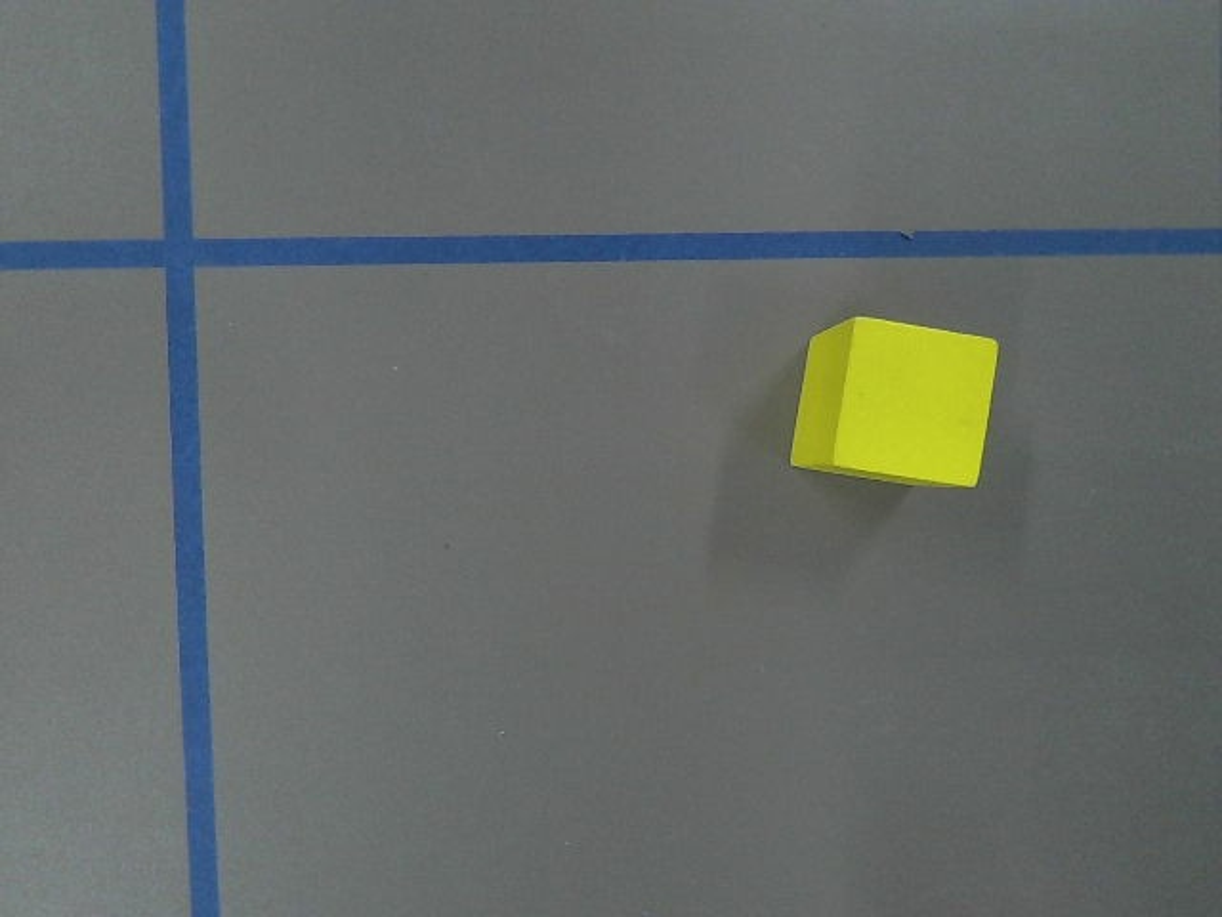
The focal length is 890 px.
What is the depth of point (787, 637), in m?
0.336
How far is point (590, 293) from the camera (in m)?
0.329
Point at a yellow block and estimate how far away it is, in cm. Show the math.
Location: (892, 409)
Endpoints: (802, 387), (988, 416)
Span in the image = sqrt((988 - 802)^2 + (416 - 387)^2) = 188 px
Actual span ≈ 6.6 cm
Depth = focal length * actual span / span in the image = 890 * 6.6 / 188 = 31.2 cm
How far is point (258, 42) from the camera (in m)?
0.318
